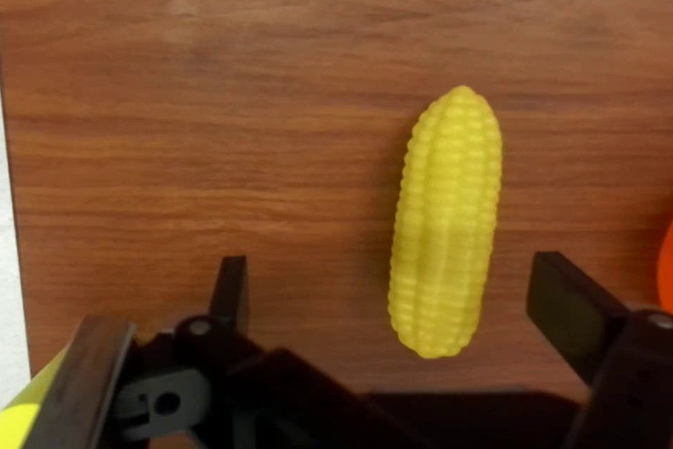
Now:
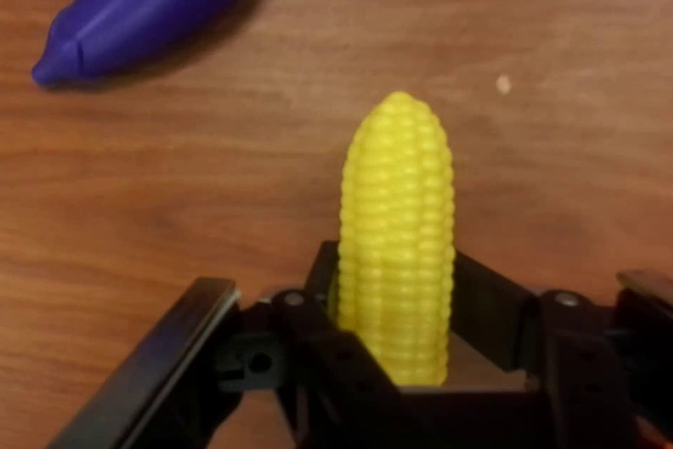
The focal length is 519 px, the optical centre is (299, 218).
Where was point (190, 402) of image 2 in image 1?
on the gripper
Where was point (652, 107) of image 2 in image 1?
out of view
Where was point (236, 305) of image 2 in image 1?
on the gripper
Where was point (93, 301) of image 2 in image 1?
[140, 155]
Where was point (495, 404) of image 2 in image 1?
on the gripper
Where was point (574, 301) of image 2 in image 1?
on the gripper
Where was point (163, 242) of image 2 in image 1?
[205, 88]
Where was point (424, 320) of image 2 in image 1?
moved
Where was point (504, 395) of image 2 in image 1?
on the gripper
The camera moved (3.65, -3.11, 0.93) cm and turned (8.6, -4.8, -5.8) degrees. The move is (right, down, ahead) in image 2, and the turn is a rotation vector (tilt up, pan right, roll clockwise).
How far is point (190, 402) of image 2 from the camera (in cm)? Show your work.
Same point in image 1: it moves with the camera, so can't triangulate
Estimated depth ≈ 9.3 cm
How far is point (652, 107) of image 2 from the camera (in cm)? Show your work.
Same point in image 1: out of view, so can't triangulate
Estimated depth ≈ 17.3 cm
